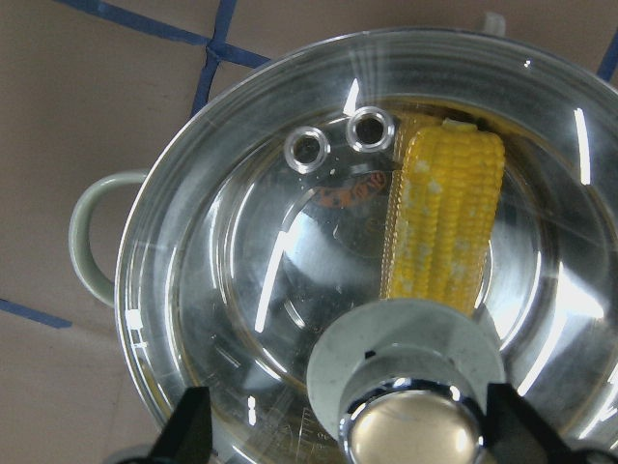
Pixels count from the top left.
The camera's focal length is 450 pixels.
**Question:** Do you think the corn near 443,221 or the knob near 406,387 is closer to the camera?
**Answer:** knob

**Question:** Is the spot at 491,428 farther from the camera than the spot at 368,83, or is it the other way around?
**Answer:** spot at 368,83

**Question:** how much further back is the spot at 402,168 compared to the spot at 163,248
Use centimetres. Number only.
**Answer:** 6.1

